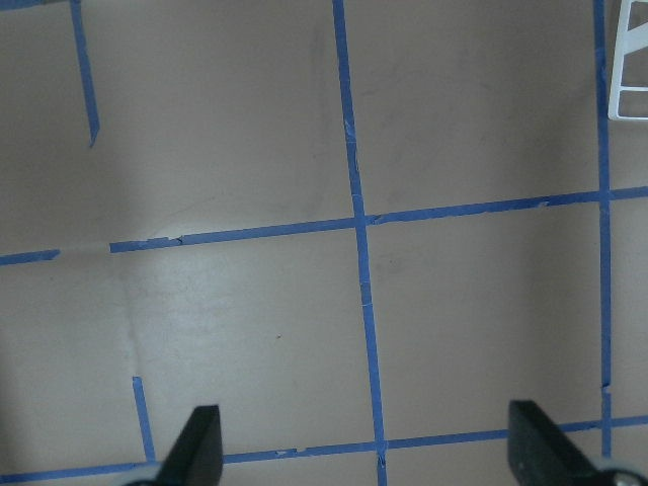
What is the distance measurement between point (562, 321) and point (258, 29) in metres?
0.412

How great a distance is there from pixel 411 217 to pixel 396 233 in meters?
0.022

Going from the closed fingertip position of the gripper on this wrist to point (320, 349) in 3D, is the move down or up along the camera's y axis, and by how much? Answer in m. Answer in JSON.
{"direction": "down", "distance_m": 0.052}

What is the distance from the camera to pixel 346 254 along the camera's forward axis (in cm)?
46.9

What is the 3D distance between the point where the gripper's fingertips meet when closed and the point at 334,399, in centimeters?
34.8

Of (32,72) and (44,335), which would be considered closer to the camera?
(32,72)

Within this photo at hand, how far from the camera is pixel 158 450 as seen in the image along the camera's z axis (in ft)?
1.650

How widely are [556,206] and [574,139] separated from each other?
2.57 inches

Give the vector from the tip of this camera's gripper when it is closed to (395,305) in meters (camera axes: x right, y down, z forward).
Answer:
(0.058, 0.005, 0.316)

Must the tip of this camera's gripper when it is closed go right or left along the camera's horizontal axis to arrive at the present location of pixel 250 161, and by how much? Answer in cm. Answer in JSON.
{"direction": "left", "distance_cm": 8.5}

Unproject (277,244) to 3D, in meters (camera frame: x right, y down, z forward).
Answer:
(-0.048, 0.001, 0.469)

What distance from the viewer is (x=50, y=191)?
0.464 metres

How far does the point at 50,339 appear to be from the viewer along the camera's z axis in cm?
48.6

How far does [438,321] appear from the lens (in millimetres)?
477

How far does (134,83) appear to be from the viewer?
44.8cm

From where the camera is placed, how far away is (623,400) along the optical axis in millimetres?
486

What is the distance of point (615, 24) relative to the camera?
1.421ft

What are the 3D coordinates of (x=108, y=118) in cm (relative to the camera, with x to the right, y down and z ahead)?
(-20.9, -12.0, 45.3)

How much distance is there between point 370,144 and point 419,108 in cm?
5.7

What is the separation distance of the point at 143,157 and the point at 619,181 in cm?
46.2

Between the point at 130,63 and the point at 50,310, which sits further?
the point at 50,310

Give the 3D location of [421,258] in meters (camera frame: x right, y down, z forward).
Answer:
(0.095, 0.016, 0.468)

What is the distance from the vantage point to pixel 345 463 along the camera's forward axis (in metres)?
0.502

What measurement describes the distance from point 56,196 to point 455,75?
1.327ft
